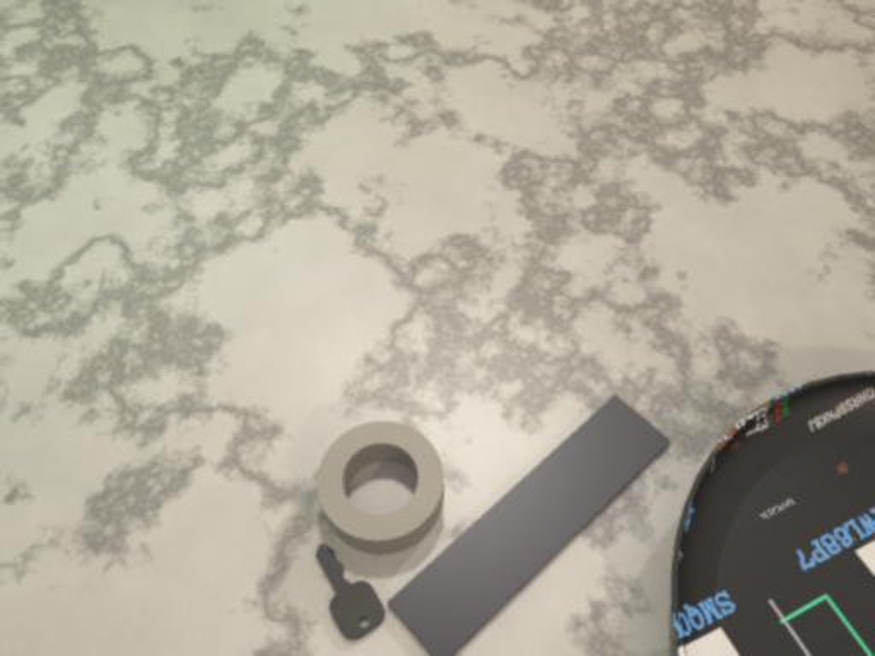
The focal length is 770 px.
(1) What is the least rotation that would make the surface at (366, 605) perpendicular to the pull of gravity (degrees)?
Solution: ~0°.
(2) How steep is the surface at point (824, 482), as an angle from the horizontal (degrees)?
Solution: ~0°.
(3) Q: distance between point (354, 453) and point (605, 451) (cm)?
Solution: ~11 cm.
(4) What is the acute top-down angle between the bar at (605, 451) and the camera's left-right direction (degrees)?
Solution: ~42°.
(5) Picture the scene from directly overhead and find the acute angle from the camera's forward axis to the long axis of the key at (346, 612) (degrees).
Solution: ~31°.
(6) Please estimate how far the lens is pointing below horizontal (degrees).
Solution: ~56°.
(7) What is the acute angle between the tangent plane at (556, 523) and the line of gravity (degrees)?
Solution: ~90°.
